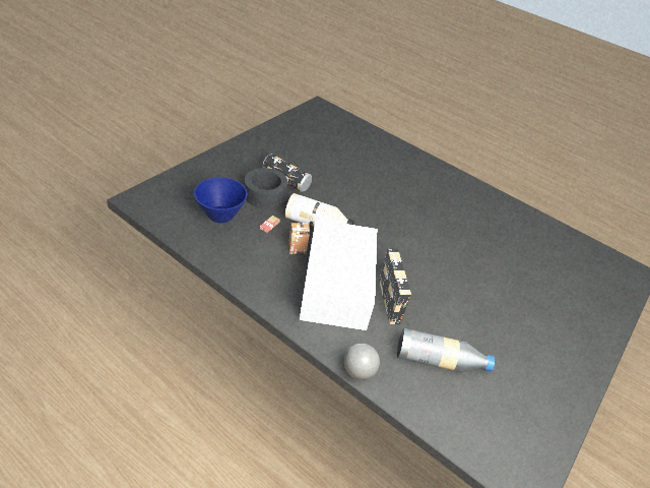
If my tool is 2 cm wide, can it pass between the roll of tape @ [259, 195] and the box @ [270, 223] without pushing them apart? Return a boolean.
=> True
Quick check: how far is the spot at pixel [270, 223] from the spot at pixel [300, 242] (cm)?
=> 12 cm
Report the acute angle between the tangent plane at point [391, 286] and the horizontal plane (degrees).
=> 90 degrees
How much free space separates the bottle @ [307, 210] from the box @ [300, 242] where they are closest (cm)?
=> 5 cm
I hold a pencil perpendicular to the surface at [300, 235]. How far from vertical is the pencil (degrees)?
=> 88 degrees
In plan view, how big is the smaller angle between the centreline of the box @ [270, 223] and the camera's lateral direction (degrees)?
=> 58 degrees
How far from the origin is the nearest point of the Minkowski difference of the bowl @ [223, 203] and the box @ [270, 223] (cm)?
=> 6 cm
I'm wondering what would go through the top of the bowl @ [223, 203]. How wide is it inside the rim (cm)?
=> 12 cm
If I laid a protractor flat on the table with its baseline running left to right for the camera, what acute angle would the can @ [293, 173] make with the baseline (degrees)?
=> 36 degrees
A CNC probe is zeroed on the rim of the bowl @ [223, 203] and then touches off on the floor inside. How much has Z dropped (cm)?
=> 7 cm
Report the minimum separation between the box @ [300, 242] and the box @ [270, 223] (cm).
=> 7 cm
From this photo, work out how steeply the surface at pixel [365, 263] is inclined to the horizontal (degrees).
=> 0 degrees
